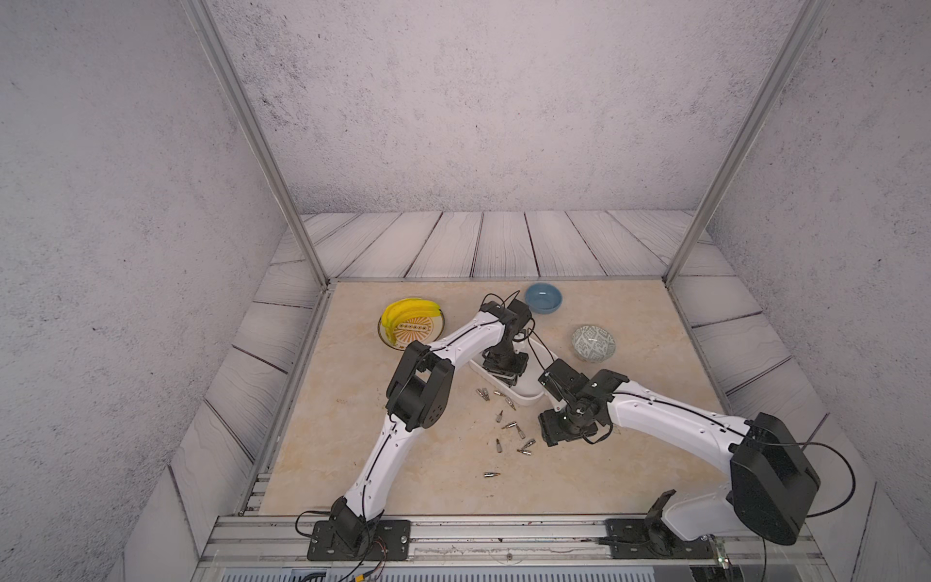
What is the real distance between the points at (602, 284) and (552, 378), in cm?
63.8
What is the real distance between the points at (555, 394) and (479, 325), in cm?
19.3
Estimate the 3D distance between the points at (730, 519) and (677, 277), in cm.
89.4
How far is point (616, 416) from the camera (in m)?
0.574
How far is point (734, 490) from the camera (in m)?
0.442
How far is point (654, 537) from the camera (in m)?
0.654
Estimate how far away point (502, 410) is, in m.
0.929
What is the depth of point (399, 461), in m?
0.653
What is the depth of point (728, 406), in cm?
98.6
